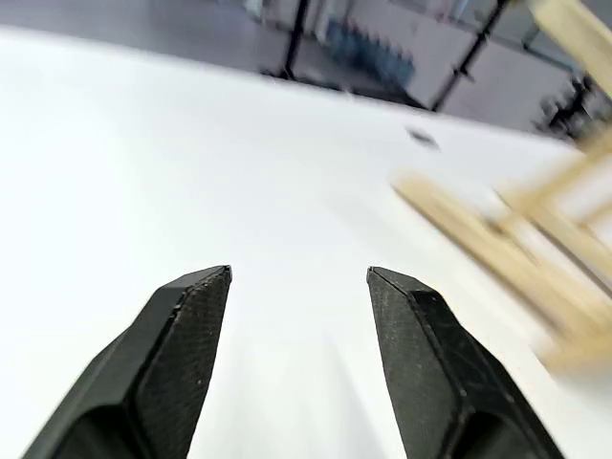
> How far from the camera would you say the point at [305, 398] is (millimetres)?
168
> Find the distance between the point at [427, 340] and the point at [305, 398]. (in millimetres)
129
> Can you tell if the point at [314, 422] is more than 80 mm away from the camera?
Yes.
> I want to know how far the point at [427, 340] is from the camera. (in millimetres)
61
